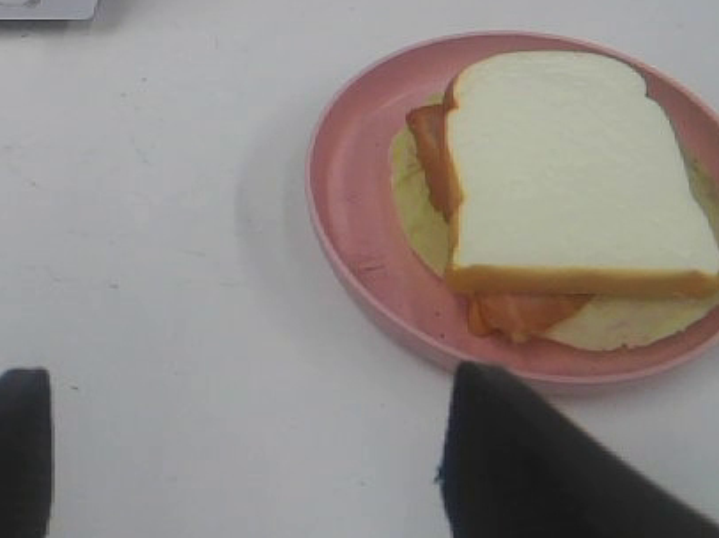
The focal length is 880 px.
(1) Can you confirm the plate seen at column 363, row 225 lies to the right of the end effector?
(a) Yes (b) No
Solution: (a)
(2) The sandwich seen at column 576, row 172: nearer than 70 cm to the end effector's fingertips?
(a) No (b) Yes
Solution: (b)
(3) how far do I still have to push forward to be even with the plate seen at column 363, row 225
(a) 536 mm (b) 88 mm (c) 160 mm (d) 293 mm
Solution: (d)
